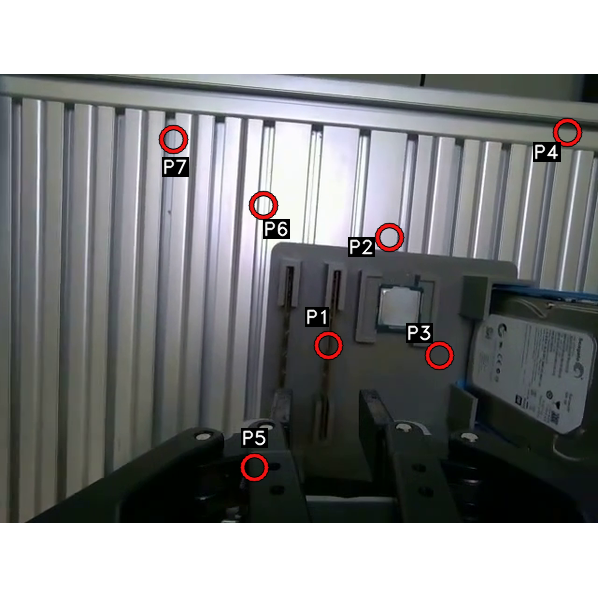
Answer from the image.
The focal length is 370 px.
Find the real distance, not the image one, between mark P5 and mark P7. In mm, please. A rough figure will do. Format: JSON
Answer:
{"result_mm": 282}
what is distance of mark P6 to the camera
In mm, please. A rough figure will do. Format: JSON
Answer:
{"result_mm": 300}
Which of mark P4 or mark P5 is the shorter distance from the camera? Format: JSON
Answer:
{"result": "mark P5"}
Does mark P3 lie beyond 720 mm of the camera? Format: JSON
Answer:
{"result": false}
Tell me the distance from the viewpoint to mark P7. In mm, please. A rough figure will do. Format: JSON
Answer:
{"result_mm": 294}
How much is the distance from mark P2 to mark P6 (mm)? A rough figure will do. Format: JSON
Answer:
{"result_mm": 106}
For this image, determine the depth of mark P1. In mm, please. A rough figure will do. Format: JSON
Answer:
{"result_mm": 301}
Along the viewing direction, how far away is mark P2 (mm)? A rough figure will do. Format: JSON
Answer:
{"result_mm": 305}
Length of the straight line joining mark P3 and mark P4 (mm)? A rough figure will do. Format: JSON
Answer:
{"result_mm": 212}
